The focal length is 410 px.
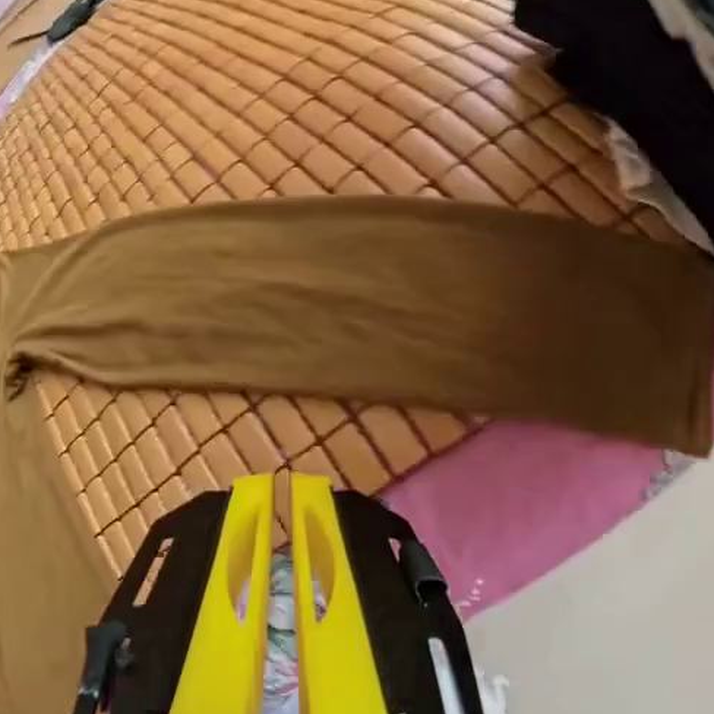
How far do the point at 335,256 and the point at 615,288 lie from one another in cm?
19.1

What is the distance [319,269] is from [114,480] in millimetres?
260

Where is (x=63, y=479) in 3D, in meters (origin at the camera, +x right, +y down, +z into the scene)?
(-0.303, 0.113, 0.341)

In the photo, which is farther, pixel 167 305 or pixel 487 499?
pixel 167 305

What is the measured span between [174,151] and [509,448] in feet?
1.356

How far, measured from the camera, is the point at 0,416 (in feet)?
1.291

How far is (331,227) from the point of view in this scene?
31.2 cm

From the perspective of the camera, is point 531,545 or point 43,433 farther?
point 43,433

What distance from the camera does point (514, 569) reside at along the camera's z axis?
0.247 metres

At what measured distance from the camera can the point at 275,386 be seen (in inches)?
11.66

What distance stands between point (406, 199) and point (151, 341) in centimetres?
23.9

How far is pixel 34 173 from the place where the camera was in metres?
0.490

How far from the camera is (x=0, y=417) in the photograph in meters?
0.393

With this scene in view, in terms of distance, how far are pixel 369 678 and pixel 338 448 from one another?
0.224 m

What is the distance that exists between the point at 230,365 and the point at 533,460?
0.227 metres

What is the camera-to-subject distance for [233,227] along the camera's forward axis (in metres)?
0.339

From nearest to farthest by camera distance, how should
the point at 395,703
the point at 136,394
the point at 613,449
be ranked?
1. the point at 395,703
2. the point at 613,449
3. the point at 136,394

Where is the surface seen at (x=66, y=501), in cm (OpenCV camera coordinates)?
(-29.8, 13.5, 33.4)

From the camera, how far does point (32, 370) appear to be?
0.386 metres

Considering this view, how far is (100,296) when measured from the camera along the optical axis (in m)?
0.370

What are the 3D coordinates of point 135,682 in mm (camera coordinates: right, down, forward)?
(-35, 51, 45)

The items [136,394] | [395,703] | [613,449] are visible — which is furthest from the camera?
[136,394]

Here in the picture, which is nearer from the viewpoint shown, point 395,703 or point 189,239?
point 395,703
